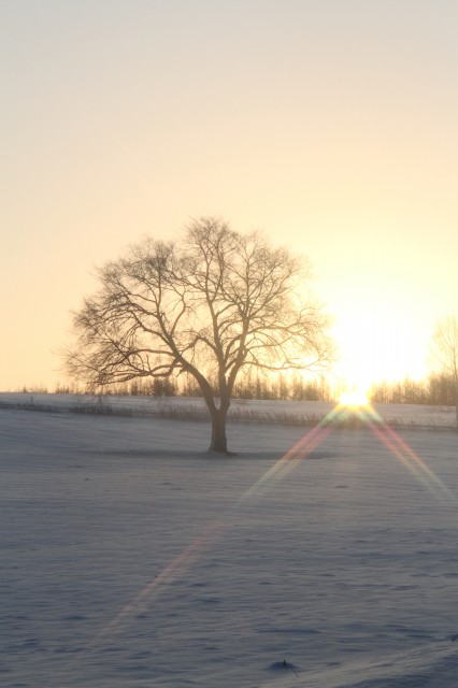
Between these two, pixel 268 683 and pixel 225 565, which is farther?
pixel 225 565

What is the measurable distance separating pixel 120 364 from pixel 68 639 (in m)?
34.3

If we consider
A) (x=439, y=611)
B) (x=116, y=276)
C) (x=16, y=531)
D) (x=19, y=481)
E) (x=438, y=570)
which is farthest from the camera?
(x=116, y=276)

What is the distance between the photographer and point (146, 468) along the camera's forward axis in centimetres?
3309

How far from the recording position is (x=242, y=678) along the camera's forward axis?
700 centimetres

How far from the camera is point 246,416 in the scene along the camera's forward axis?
6981 cm

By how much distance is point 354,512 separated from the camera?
18797 mm

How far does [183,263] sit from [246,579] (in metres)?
33.3

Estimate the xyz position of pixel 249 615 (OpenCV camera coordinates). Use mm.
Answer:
(189, 2443, 9125)

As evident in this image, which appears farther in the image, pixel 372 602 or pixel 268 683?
pixel 372 602

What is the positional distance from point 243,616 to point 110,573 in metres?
2.78

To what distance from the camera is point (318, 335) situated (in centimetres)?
4378

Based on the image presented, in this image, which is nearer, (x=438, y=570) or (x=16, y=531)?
(x=438, y=570)

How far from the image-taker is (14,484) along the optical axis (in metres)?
24.1

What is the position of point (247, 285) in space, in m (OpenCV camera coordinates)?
(0.81, -2.51, 43.47)

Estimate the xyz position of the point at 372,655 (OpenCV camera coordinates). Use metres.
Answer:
(1.08, 2.35, 7.65)

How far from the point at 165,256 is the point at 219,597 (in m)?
34.3

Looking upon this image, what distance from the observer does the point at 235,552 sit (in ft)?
43.3

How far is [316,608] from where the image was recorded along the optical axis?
31.0ft

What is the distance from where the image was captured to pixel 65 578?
10953 mm

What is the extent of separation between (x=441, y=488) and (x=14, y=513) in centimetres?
1201

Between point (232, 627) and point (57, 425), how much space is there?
155 ft

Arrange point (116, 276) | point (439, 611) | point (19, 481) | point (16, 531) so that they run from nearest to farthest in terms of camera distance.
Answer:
point (439, 611)
point (16, 531)
point (19, 481)
point (116, 276)
